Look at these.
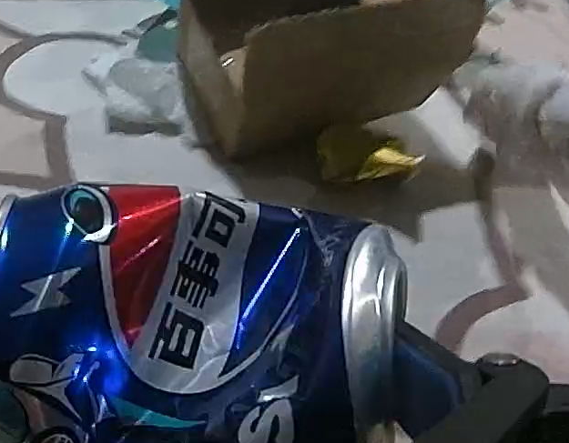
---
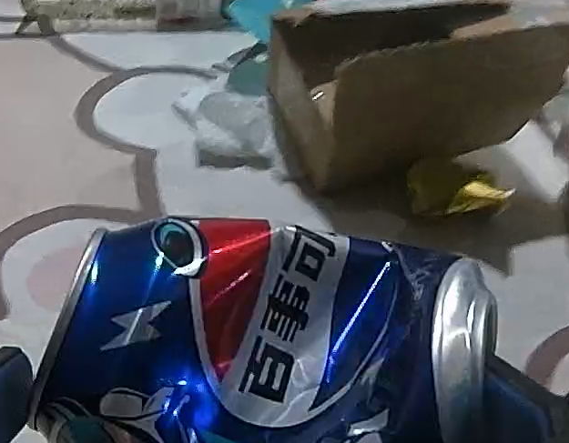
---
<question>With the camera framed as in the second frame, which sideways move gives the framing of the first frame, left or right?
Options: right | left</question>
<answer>right</answer>
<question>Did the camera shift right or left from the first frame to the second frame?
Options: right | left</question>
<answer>left</answer>
